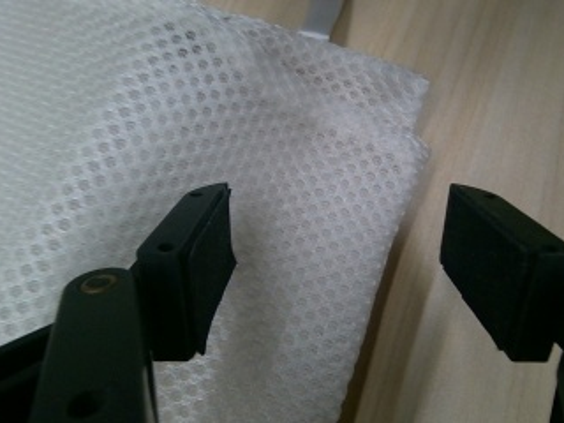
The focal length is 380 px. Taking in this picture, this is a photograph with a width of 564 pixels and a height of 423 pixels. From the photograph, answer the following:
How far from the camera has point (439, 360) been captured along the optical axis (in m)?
0.111

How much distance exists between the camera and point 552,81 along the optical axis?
0.124 meters

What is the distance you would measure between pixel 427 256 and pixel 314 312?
0.039 metres

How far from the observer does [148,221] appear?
0.340 feet

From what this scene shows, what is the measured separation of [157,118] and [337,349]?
0.277 ft

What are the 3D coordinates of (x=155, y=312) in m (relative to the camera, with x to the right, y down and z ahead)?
(-0.021, 0.017, 0.067)

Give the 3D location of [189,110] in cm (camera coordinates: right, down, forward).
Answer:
(-2.7, -3.0, 11.5)

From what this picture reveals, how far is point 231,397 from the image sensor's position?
0.356ft

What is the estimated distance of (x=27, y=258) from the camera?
100 mm

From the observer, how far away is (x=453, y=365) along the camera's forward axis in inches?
4.33

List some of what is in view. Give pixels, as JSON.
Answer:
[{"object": "mesh", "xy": [115, 133]}]

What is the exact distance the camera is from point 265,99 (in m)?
0.119

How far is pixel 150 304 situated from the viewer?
6.7 cm

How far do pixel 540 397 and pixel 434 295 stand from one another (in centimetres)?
4.2

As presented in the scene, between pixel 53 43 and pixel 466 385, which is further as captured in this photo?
pixel 53 43

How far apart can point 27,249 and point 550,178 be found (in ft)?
0.506

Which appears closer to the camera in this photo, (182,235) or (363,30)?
(182,235)

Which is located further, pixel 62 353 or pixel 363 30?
pixel 363 30
